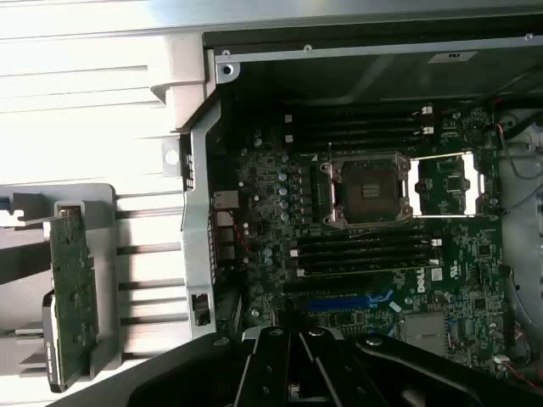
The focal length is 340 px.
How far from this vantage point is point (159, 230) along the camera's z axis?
0.367 m

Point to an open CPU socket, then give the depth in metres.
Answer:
[369, 190], 0.352 metres

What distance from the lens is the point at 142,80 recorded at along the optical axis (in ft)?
1.193

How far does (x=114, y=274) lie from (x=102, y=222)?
2.29 inches

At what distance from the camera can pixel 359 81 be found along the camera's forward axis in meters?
0.280

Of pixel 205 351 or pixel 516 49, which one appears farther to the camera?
pixel 516 49

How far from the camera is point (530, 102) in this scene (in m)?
0.364

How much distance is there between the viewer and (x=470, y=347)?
1.182 ft

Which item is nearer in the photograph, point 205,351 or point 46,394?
point 205,351

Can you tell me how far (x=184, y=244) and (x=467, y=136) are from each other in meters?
0.318

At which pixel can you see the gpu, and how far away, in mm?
[72,287], 308 mm

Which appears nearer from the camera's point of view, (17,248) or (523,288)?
(17,248)

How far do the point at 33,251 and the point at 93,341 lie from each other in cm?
10.9

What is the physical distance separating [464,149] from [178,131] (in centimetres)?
30.1

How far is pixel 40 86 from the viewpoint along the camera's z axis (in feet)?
1.195

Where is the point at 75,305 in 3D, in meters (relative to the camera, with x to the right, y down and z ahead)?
(-0.184, 0.093, 0.312)

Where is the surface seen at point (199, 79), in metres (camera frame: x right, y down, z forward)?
(-0.042, -0.077, 0.199)

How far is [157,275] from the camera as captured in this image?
0.368 metres

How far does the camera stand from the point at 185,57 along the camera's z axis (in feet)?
0.653
